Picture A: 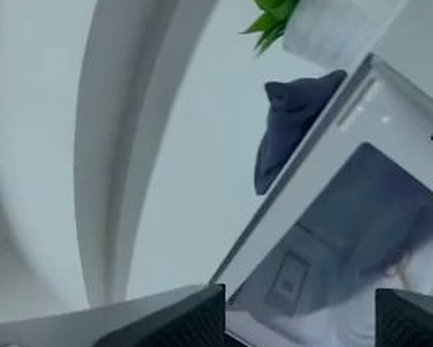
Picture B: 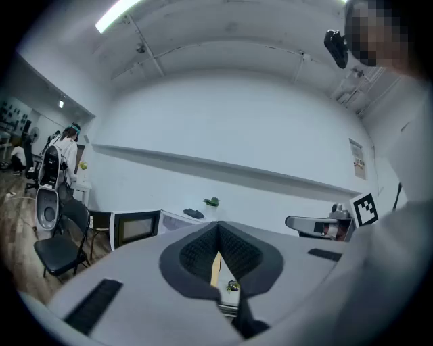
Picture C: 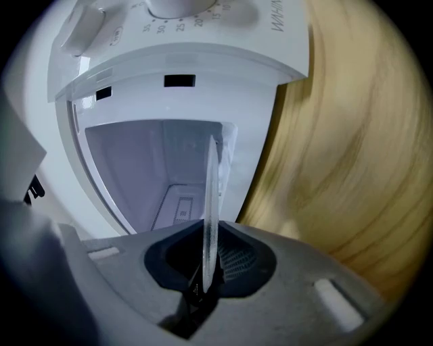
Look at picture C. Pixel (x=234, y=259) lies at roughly 70 millimeters from the camera.
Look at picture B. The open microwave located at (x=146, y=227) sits 574 millimeters from the camera.
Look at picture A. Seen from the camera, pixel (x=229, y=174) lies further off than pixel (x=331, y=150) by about 436 millimeters.
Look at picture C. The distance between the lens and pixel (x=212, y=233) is 97 millimeters.
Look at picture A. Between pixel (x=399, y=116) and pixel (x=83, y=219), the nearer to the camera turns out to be pixel (x=399, y=116).
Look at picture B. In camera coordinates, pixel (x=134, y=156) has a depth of 1198 millimeters.
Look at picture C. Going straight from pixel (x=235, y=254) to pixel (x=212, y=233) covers 35 millimeters.
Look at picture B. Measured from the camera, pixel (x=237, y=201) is 924 millimeters away.
